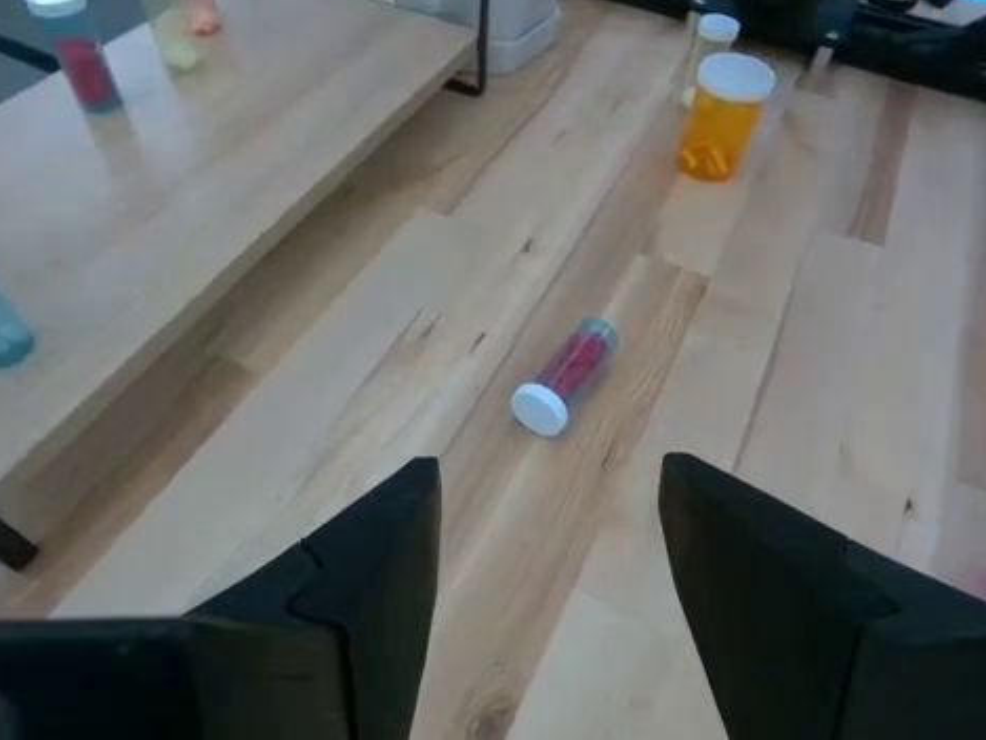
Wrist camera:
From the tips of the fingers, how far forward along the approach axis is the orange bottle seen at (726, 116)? Looks like 34.4 centimetres.
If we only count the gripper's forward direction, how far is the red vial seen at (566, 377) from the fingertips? Around 20.4 centimetres forward.
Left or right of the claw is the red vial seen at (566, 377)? That's right.
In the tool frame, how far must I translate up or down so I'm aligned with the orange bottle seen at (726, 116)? Move the gripper 5.9 centimetres up.
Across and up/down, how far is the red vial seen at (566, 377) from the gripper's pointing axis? Move 2.6 centimetres right and 5.8 centimetres down.
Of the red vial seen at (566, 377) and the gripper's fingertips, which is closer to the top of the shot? The red vial seen at (566, 377) is nearer the top of the shot than the gripper's fingertips.
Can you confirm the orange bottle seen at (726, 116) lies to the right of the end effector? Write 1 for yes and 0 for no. 1
